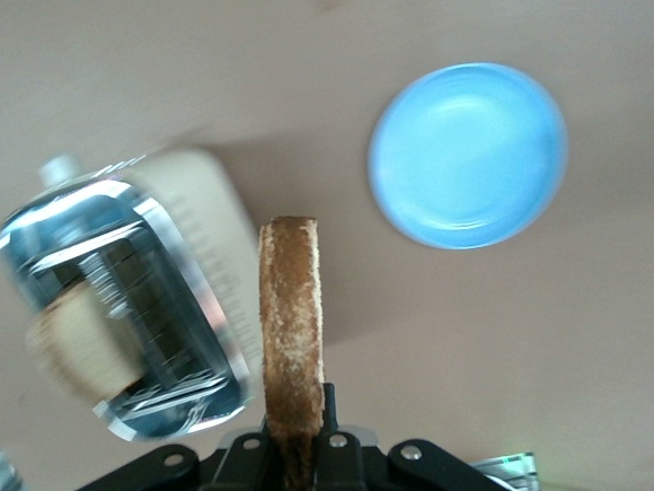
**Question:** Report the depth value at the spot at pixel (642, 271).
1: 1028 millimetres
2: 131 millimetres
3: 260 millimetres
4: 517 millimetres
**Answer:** 4

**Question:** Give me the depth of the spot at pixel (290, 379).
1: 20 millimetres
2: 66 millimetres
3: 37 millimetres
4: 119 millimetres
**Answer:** 4

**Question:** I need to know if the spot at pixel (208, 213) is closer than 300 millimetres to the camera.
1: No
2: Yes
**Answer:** 1

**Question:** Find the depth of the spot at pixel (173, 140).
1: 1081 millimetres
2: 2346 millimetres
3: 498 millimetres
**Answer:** 3

